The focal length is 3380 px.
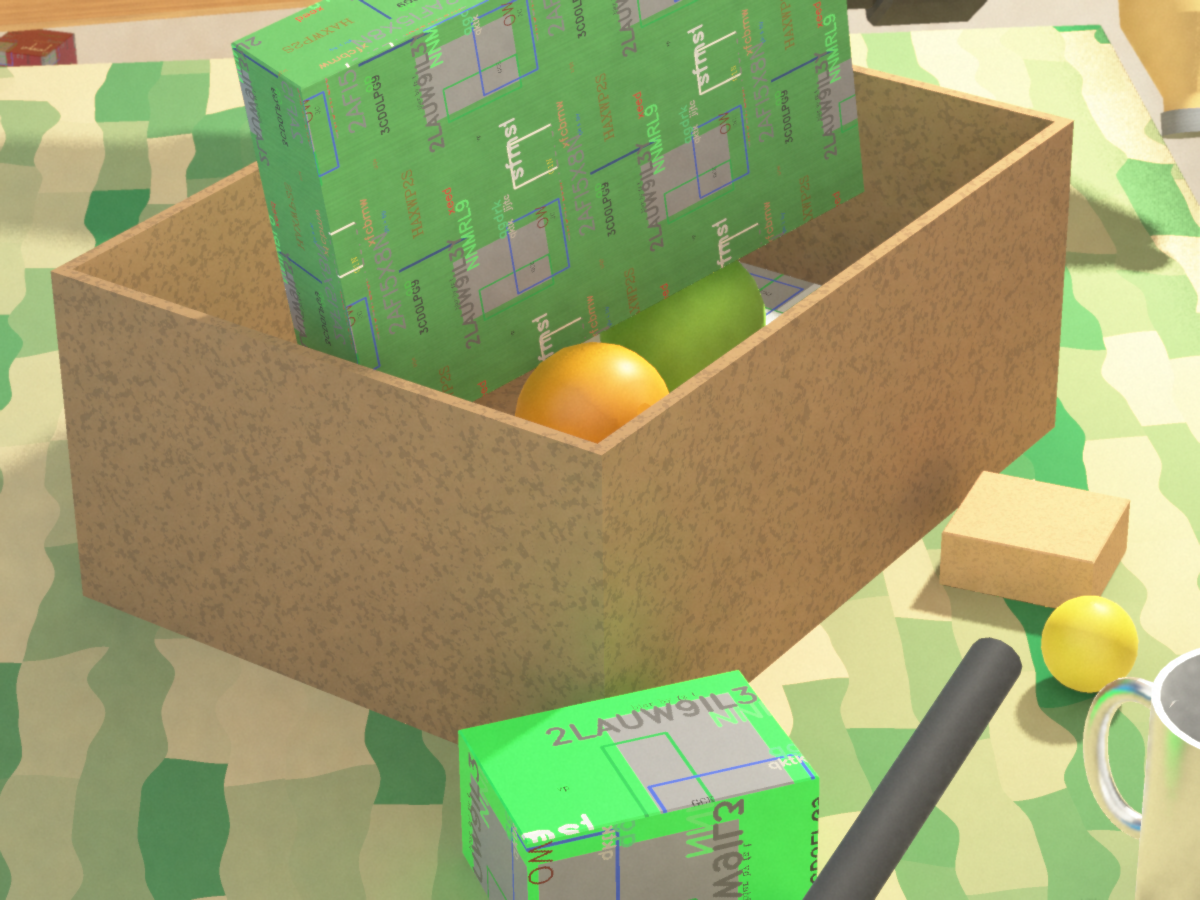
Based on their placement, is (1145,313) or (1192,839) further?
(1145,313)

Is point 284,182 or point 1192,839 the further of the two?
point 284,182

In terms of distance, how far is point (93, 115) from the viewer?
208.3cm

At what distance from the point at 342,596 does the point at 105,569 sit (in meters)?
0.148

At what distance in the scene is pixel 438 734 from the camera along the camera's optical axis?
4.871 ft

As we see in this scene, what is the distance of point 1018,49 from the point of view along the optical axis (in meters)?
2.159

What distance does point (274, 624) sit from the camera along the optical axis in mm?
1519

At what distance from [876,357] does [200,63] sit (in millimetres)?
753

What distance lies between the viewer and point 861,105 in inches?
67.08

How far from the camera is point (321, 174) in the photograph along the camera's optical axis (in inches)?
55.26

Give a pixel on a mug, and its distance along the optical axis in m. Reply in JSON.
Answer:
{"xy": [1165, 777], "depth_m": 1.304}

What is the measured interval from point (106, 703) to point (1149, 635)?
1.558 ft

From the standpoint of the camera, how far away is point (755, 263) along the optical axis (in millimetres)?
1787

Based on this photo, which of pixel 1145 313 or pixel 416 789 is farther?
pixel 1145 313

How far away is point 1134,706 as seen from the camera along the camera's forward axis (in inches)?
59.08

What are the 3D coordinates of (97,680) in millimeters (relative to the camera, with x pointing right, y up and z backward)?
(-227, -104, -1528)

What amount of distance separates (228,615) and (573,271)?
221 millimetres

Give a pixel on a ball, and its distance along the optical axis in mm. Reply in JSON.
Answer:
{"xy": [1089, 643], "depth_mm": 1485}

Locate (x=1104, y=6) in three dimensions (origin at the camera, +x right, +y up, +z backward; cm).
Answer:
(62.4, 54.9, -418.6)
